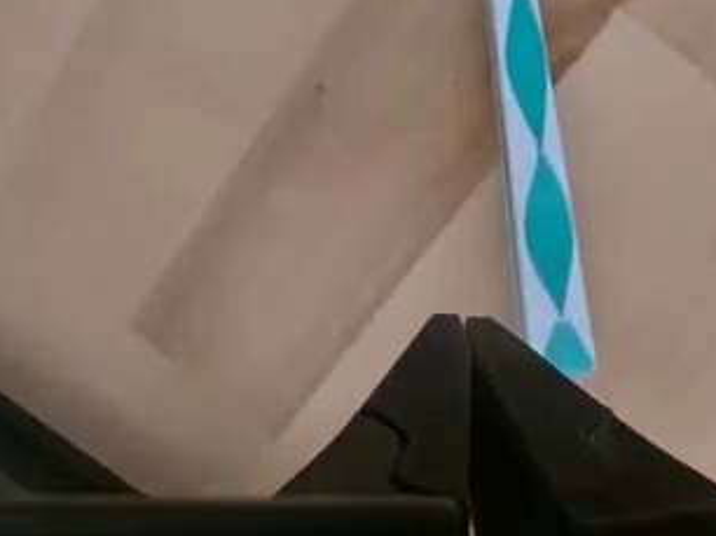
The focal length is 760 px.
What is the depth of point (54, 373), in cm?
19.3
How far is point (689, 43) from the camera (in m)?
0.156
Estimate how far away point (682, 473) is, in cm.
6.3
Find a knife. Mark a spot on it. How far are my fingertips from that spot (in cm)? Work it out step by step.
Where the fingertips would meet: pixel (473, 345), depth ≈ 10.9 cm
Knife: pixel (520, 71), depth ≈ 15.3 cm
Ahead = object depth − fingertip depth = 15.3 − 10.9 = 4.4 cm
Right of the fingertips ≈ 1.4 cm
Down from the fingertips ≈ -4.8 cm
Straight-line distance = √(ahead² + right² + down²) = √(4.4² + 1.4² + (-4.8)²) = 6.7 cm
